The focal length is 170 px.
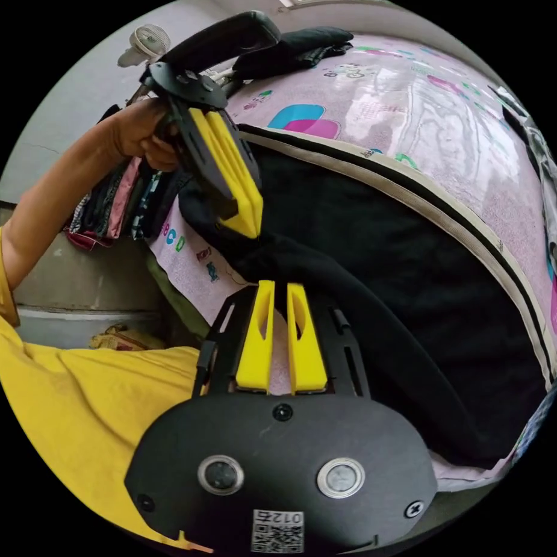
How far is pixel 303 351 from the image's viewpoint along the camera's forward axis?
0.070 meters

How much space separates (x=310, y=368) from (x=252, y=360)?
0.024 metres

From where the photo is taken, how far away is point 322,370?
0.062 meters

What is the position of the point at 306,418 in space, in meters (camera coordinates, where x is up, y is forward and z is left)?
(-0.044, 0.041, -0.009)

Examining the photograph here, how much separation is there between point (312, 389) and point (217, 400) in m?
0.036

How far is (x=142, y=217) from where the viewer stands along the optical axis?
38.3cm

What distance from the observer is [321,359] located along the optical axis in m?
0.067

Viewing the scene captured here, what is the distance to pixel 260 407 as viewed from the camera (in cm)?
4.5

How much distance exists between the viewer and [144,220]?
0.389 metres

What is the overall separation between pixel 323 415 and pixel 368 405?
0.017 meters

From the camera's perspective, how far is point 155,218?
0.410 meters

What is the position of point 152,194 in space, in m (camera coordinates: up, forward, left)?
(0.242, 0.371, 0.363)

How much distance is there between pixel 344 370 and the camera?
61mm

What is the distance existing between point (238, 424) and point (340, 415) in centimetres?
3.2

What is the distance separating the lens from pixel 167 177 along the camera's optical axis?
1.226 ft

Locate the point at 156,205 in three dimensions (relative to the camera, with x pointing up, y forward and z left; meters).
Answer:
(0.215, 0.394, 0.358)

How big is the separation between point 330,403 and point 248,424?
0.027 m
